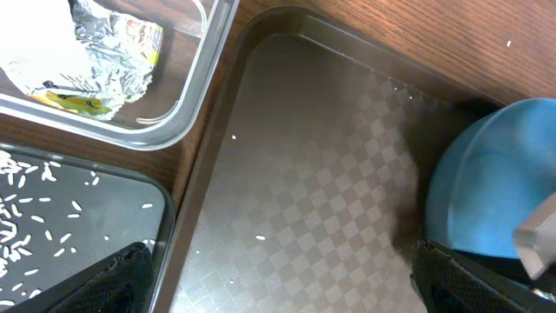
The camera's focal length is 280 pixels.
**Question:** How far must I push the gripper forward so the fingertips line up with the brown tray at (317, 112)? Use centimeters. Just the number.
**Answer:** 14.7

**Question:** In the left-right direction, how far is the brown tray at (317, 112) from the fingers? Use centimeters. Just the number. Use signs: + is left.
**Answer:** -3.0

